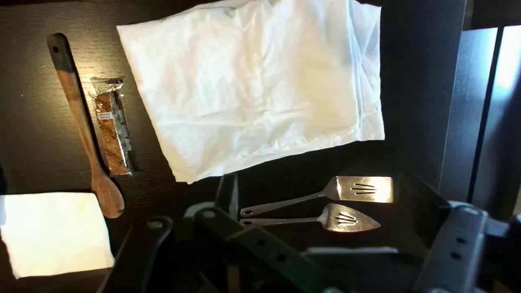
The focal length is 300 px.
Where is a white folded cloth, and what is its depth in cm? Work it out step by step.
Position in the image: (261, 86)
Endpoints: (144, 105), (379, 52)
Apparent size = sqrt((379 - 144)**2 + (105 - 52)**2) = 241 px
Actual size ~ 38.0 cm
Depth = focal length * actual size / apparent size = 300 * 38.0 / 241 = 47.3 cm
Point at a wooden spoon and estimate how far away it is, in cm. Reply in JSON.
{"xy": [83, 118], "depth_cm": 45.9}
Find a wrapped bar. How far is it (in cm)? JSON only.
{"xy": [110, 130], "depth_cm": 45.9}
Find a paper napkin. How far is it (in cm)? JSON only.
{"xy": [53, 233], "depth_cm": 52.1}
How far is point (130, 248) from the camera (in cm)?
9.6
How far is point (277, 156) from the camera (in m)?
0.517
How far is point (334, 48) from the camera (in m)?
0.464
